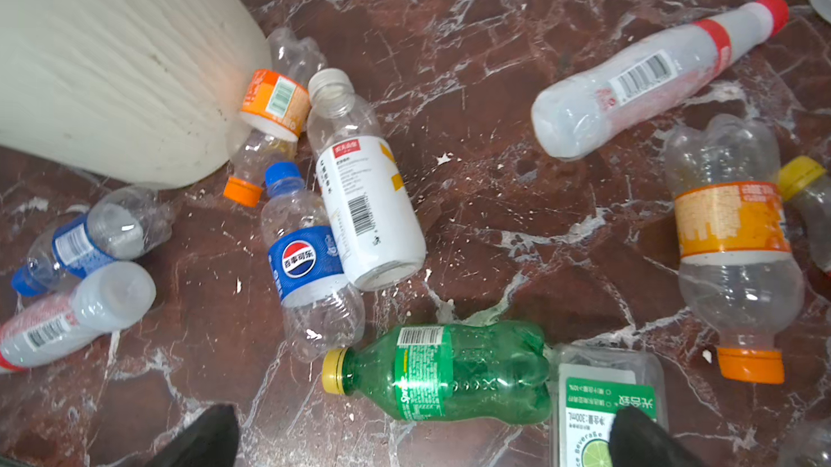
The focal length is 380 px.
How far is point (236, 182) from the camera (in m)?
0.35
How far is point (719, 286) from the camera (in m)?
0.24
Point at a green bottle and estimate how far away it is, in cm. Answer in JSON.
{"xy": [453, 371], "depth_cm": 24.8}
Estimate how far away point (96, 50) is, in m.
0.26
